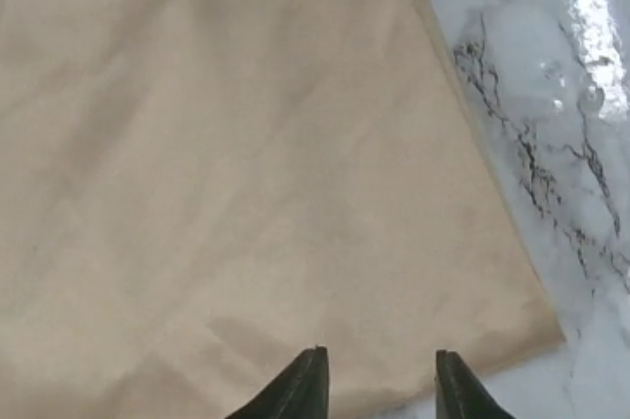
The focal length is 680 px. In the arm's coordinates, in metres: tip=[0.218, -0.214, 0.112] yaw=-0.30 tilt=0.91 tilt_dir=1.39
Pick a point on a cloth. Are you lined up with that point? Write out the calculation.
Cloth: at (165, 151)
Spot straight below the gripper: (434, 341)
Error right in the picture ≈ -0.097 m
Error up in the picture ≈ 0.069 m
Picture right, in the arm's axes = (cos(yaw), sin(yaw)) = (cos(-0.30), sin(-0.30)) = (0.955, -0.296)
Picture up, in the arm's axes = (-sin(yaw), cos(yaw)) = (0.296, 0.955)
Move = error right * picture right + error up * picture up = -0.097 * (0.955, -0.296) + 0.069 * (0.296, 0.955) = (-0.072, 0.095) m
New position = tip + move = (0.218, -0.214) + (-0.072, 0.095) = (0.146, -0.119) m
Length of the move = sqrt((-0.072)^2 + 0.095^2) = 0.119 m
Lined up (within 0.02 m)? 0.119 >= 0.02, so no
